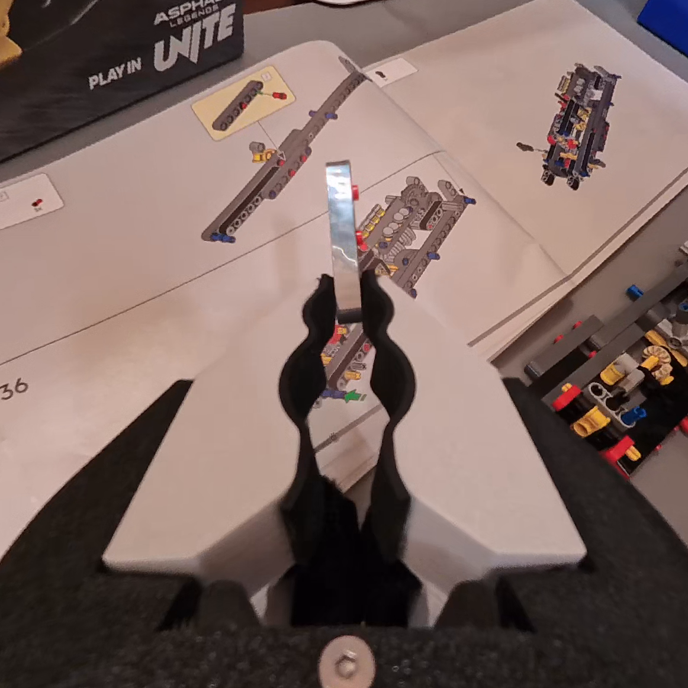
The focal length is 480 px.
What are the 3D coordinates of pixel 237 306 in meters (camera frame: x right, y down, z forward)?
(-0.048, -0.017, 0.214)

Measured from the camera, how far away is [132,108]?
0.26 meters

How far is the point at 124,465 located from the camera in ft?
0.26

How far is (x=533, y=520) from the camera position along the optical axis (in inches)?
2.72

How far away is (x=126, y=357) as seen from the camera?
0.20 metres

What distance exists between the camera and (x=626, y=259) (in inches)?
10.94

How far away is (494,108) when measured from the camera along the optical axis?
311mm

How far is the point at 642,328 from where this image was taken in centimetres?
24.5

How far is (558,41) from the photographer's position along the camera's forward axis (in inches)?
14.41

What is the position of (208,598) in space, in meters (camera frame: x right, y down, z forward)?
(-0.017, 0.031, 0.060)

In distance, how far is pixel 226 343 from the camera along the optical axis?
0.21m
